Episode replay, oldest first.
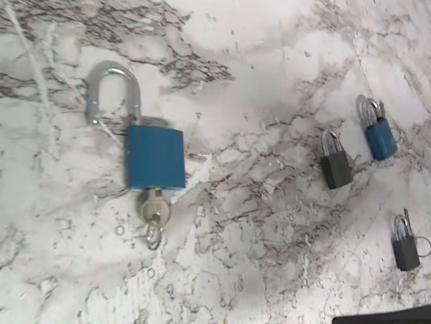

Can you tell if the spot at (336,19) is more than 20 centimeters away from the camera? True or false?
true

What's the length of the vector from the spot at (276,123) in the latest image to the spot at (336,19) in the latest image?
roughly 17.7 centimeters

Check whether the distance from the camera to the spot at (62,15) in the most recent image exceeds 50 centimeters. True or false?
false

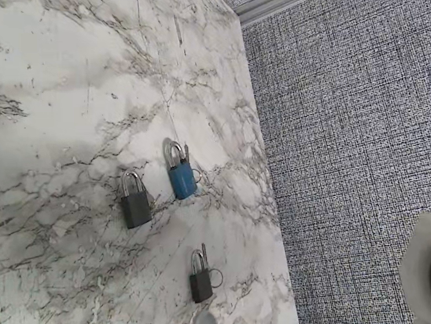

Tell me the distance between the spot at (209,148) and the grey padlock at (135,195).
roughly 20.4 centimeters

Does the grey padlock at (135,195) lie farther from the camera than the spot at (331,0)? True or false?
false

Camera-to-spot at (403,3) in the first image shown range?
roughly 56.5 centimeters

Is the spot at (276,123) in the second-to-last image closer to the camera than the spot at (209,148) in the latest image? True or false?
true

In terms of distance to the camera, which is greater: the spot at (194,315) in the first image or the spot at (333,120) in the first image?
the spot at (333,120) in the first image

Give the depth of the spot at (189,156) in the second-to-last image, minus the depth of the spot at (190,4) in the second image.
-34.2 centimeters

